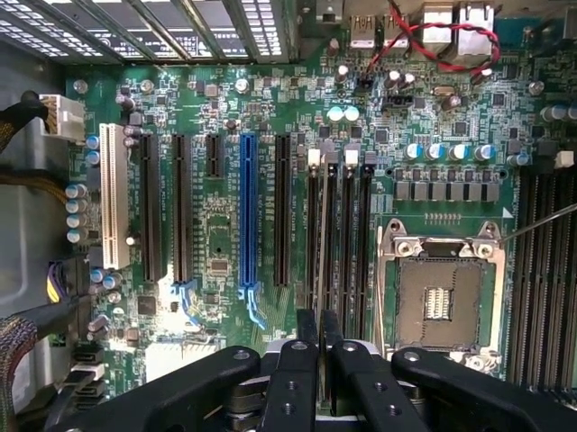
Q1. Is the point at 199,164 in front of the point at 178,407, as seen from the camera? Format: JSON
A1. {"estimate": false}

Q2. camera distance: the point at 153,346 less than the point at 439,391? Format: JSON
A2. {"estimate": false}

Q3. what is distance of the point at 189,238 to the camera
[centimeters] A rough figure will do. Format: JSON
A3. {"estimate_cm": 22}

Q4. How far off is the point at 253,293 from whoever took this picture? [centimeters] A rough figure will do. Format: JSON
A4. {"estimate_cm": 21}

